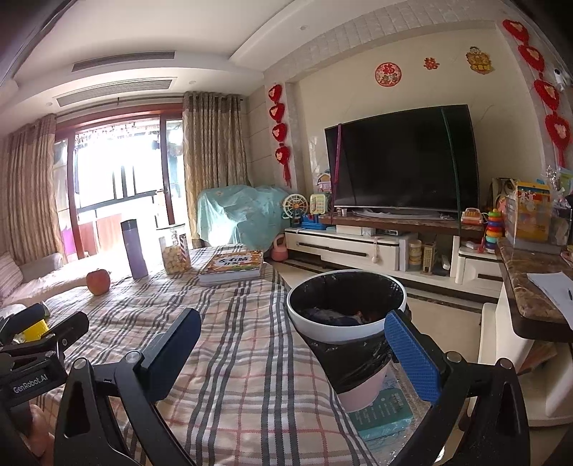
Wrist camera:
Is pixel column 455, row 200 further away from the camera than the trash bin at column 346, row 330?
yes
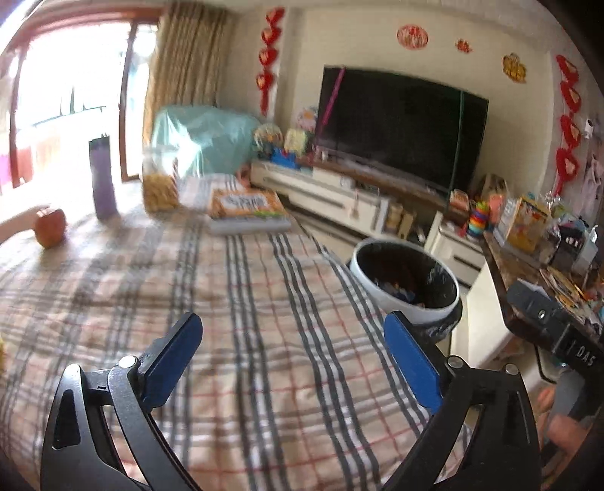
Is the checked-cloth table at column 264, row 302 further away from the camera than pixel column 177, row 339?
yes
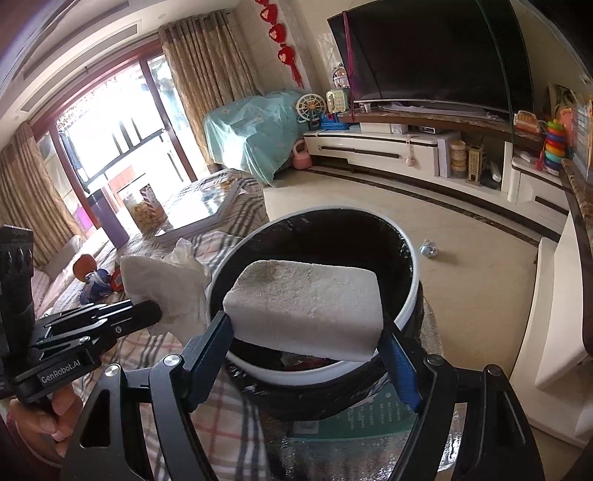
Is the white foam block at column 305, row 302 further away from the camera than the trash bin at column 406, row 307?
no
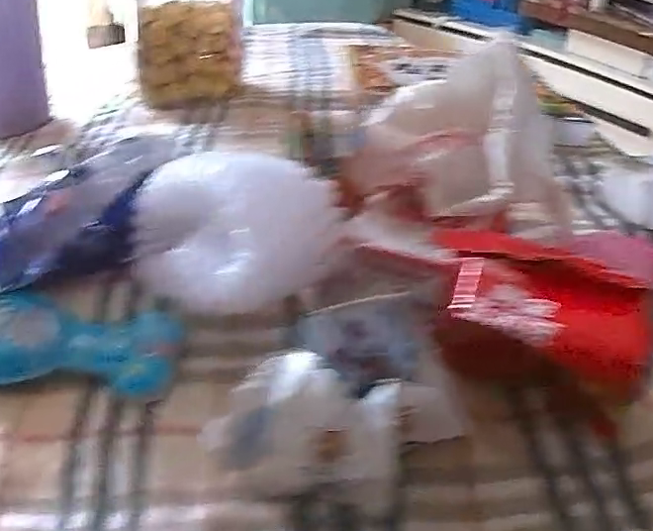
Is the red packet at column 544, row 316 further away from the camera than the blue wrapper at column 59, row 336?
no
